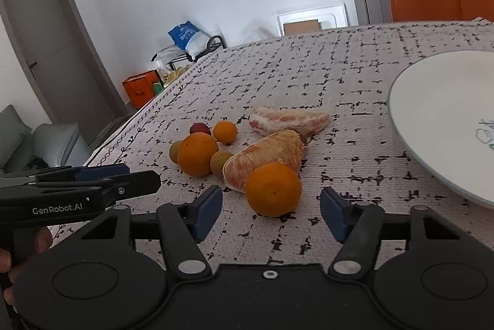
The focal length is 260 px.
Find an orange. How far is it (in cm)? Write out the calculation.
Position in the image: (273, 187)
Opposite edges: (247, 198), (299, 180)
Apparent span = √((299 − 247)² + (198 − 180)²) = 55 px
Physical span ≈ 3.8 cm
Distance from the camera = focal length × physical span / apparent span = 260 × 3.8 / 55 = 18.0 cm
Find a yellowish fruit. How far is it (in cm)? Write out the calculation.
Position in the image: (218, 160)
Opposite edges: (214, 173), (224, 150)
Apparent span = √((224 − 214)² + (173 − 150)²) = 25 px
Physical span ≈ 2.2 cm
Distance from the camera = focal length × physical span / apparent span = 260 × 2.2 / 25 = 22.9 cm
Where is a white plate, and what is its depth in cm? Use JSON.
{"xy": [468, 113], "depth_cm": 19.1}
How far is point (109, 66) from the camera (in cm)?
231.2
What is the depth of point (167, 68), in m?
1.966
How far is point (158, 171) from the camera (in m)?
0.271
